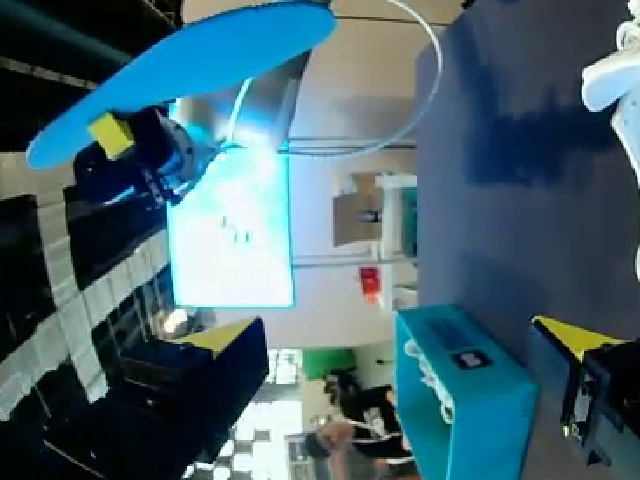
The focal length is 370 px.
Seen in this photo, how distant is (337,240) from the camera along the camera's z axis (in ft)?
6.158

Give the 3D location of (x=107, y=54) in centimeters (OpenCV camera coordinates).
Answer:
(-308.0, -229.1, 399.5)

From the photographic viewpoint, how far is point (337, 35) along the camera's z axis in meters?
1.936

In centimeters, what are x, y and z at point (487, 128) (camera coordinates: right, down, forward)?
(29.1, -19.3, 57.6)

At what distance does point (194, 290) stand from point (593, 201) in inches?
71.34

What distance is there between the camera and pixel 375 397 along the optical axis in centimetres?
248.8

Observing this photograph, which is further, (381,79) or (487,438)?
(381,79)

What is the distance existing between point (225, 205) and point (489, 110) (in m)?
1.446

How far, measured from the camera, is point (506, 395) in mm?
449

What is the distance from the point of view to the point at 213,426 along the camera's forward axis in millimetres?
80

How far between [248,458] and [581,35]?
19.745 ft

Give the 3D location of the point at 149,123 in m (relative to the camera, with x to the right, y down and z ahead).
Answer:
(-0.164, -0.100, 0.307)

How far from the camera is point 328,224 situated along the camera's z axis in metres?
2.078

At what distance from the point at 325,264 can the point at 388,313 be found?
0.469m

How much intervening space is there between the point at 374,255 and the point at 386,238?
0.164 meters

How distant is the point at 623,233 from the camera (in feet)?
0.926

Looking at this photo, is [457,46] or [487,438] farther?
[457,46]

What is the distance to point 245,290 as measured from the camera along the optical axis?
184.5 centimetres

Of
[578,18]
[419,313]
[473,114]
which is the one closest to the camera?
[578,18]

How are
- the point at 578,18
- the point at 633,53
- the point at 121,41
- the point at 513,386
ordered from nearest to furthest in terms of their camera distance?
the point at 633,53
the point at 578,18
the point at 513,386
the point at 121,41

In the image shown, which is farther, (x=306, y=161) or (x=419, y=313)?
(x=306, y=161)

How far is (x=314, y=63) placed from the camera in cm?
198.3

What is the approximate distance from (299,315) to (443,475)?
1.800 meters
